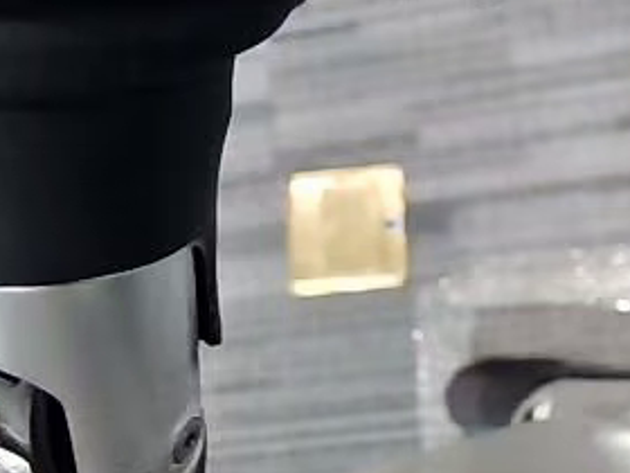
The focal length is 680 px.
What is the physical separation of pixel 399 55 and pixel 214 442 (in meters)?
0.39

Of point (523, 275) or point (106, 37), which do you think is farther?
point (523, 275)

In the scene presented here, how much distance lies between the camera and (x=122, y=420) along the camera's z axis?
8.3 centimetres

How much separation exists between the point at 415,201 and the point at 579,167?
5.87 inches

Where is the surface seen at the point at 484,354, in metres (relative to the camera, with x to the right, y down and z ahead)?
(0.142, 0.098, 0.566)

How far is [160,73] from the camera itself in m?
0.06

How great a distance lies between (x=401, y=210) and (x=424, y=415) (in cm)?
17.6

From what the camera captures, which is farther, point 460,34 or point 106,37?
point 460,34

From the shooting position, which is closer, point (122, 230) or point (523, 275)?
point (122, 230)

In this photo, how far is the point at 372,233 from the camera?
0.62 meters

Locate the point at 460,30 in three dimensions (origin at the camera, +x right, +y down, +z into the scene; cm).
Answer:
(13.9, -19.8, 62.6)

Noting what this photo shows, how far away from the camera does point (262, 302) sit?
0.65 meters

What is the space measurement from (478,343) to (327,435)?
0.492 feet

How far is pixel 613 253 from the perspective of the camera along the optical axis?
21.32 inches

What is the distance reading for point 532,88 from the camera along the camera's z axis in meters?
0.59

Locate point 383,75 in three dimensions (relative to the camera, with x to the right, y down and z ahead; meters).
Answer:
(0.066, -0.156, 0.645)

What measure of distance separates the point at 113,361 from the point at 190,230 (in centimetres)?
1.6

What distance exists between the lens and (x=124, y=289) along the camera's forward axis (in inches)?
2.81

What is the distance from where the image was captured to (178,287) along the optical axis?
0.251ft

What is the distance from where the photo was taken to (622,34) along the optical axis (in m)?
0.56

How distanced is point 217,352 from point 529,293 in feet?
0.94
